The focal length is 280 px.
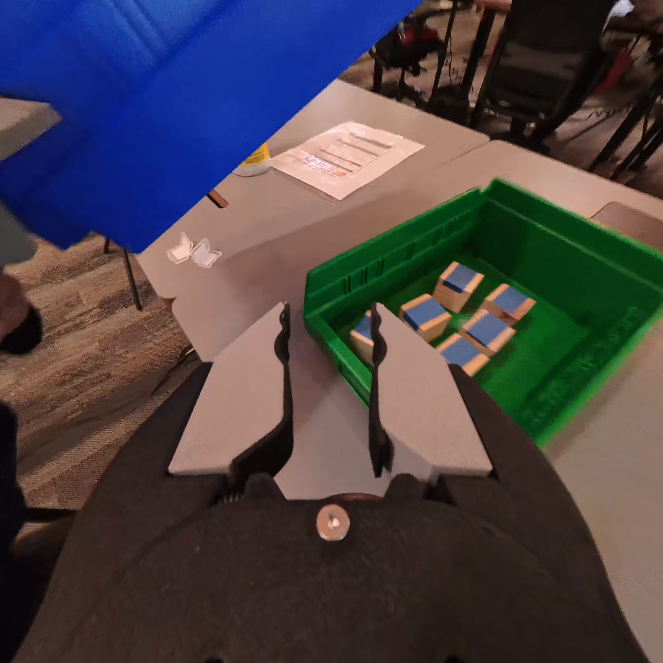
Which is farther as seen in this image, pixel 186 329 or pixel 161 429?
pixel 186 329

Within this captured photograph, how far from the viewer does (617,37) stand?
4.791 ft

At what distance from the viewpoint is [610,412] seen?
281 millimetres

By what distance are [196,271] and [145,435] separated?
1.264 feet

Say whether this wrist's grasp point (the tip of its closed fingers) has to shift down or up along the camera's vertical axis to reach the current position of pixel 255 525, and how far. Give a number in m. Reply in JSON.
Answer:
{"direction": "down", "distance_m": 0.049}

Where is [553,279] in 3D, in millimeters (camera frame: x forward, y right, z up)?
(336, 267, 63)

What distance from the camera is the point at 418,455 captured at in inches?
2.56

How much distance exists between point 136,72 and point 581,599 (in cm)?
21.1

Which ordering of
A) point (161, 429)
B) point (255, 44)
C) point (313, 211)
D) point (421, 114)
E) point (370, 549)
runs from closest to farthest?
point (370, 549)
point (161, 429)
point (255, 44)
point (313, 211)
point (421, 114)

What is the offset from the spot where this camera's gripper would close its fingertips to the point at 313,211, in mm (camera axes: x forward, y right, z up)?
(331, -31, 194)

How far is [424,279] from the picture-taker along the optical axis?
0.383m

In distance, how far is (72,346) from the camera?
1.238 metres

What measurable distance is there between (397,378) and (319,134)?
745 millimetres

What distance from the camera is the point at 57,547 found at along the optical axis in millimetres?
275

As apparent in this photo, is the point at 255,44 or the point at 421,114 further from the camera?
the point at 421,114

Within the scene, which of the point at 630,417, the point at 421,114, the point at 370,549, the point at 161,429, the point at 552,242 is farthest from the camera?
the point at 421,114

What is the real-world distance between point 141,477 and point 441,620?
6.1 centimetres

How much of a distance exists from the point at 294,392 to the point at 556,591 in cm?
26.7

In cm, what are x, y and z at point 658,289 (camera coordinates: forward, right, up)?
(26.3, 30.9, 3.9)

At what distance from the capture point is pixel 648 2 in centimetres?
126.0

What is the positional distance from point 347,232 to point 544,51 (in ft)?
6.369

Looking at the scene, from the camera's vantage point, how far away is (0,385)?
1134mm

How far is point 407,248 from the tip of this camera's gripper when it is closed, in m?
0.204

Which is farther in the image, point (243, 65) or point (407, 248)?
point (407, 248)

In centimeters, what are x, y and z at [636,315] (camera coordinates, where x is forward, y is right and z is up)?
(25.9, 28.4, 1.5)

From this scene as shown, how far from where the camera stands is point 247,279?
1.291 ft

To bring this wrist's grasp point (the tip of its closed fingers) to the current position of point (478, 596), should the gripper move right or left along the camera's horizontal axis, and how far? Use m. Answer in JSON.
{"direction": "right", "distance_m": 0.022}
